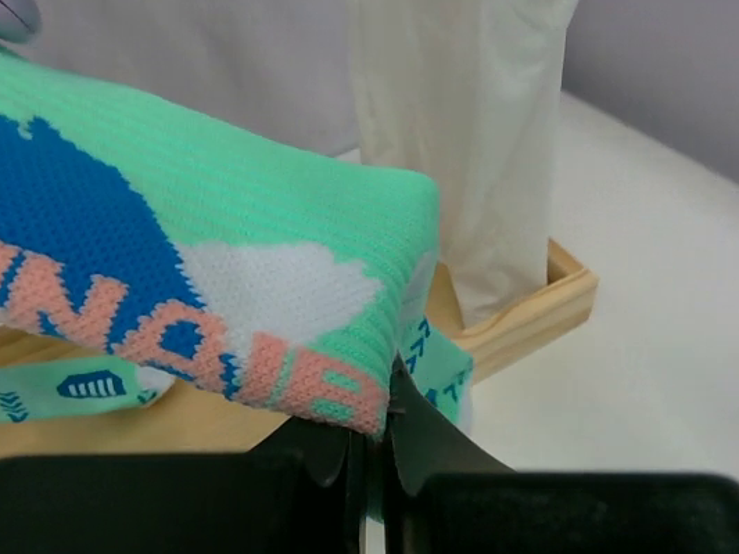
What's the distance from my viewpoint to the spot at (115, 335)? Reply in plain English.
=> The distance between the lens and the spot at (115, 335) is 8.7 cm.
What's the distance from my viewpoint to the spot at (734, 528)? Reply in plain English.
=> The distance between the lens and the spot at (734, 528) is 3.1 cm.
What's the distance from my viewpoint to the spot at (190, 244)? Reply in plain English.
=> The distance between the lens and the spot at (190, 244) is 9.6 cm.
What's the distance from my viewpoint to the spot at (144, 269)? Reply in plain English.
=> The distance between the lens and the spot at (144, 269) is 9.2 cm.
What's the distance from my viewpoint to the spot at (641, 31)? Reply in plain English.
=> The distance between the lens and the spot at (641, 31) is 61.0 cm.
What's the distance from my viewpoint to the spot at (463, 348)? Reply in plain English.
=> The distance between the lens and the spot at (463, 348) is 38.8 cm.
